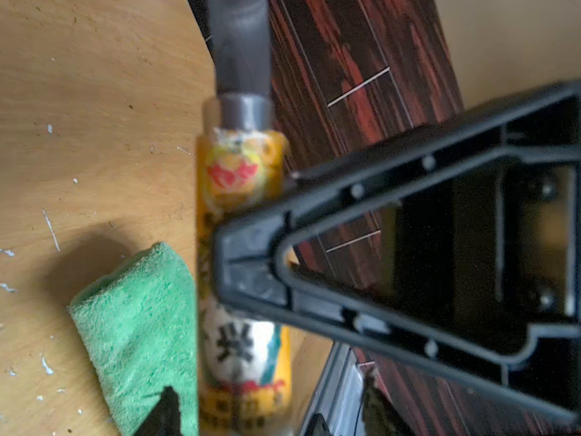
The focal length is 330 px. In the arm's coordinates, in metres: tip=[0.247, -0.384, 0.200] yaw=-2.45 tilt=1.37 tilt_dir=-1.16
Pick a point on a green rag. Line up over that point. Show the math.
Green rag: at (134, 312)
Going straight down, the gripper lands at: (266, 405)
Error right in the image ≈ 0.030 m, after correcting for the viewing angle (in raw pixels, the point is left of the landing spot)
Error up in the image ≈ 0.082 m
Image right, in the arm's axes = (cos(yaw), sin(yaw)) = (cos(-2.45), sin(-2.45)) = (-0.770, -0.638)
Image up, in the arm's axes = (-sin(yaw), cos(yaw)) = (0.638, -0.770)
Move = error right × image right + error up × image up = 0.030 × (-0.770, -0.638) + 0.082 × (0.638, -0.770) = (0.029, -0.082) m
Goal = tip + move = (0.247, -0.384) + (0.029, -0.082) = (0.276, -0.466) m
Distance to move = √(0.029² + (-0.082)²) = 0.087 m
Lined up before the move (within 0.02 m)? 0.087 ≥ 0.02, so no
